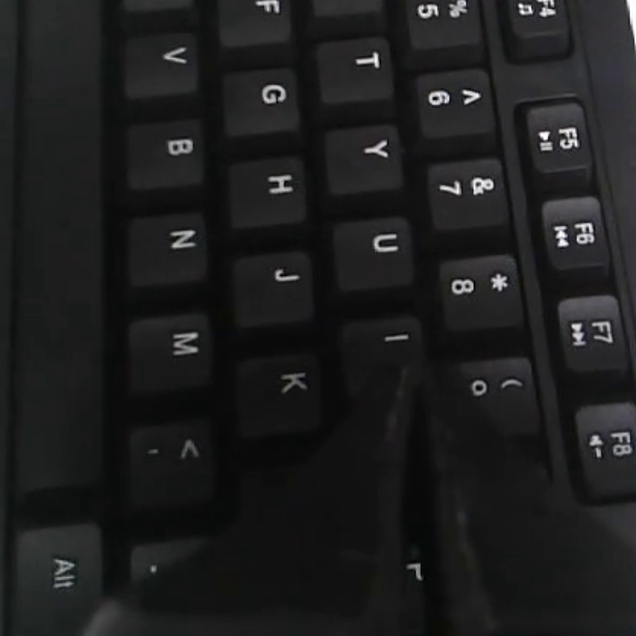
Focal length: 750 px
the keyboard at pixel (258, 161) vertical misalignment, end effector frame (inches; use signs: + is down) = -1.5
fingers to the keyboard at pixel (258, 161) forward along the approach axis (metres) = 0.042
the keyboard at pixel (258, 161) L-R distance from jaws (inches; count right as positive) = -1.2
